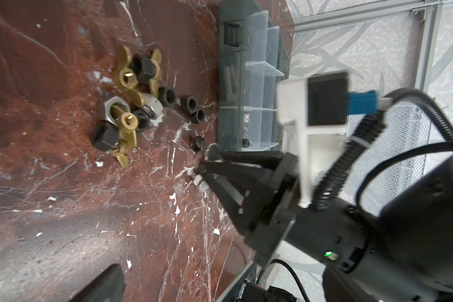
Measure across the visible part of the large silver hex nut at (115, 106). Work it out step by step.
Actual size ≈ 2.5 cm
Endpoints: (102, 120), (123, 99)
Apparent size = √((123 − 102)² + (120 − 99)²) = 30 px
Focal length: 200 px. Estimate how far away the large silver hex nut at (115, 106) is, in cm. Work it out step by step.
Depth = focal length × actual size ÷ apparent size = 200 × 2.5 ÷ 30 = 16.7 cm
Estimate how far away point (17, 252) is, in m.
0.140
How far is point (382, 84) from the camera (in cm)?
60.7
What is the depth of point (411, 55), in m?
0.575
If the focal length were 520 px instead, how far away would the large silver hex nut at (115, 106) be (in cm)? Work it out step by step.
Depth = focal length × actual size ÷ apparent size = 520 × 2.5 ÷ 30 = 43.3 cm
